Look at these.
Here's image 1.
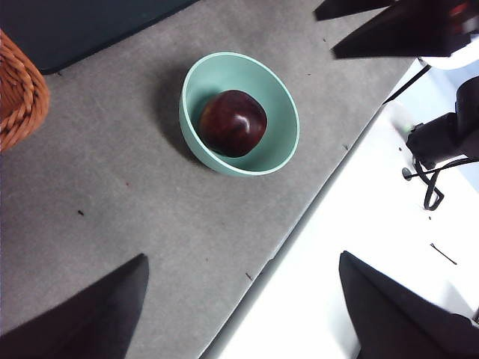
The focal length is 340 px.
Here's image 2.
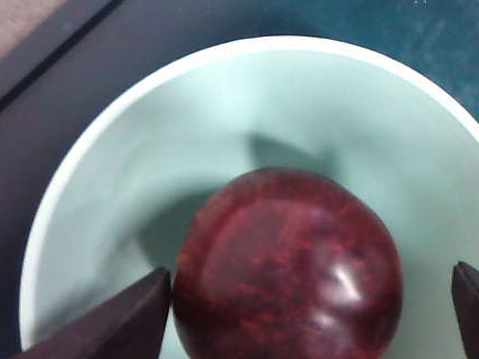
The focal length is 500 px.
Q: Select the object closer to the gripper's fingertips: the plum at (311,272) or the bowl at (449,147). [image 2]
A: The plum.
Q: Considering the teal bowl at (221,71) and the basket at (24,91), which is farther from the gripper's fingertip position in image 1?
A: The teal bowl.
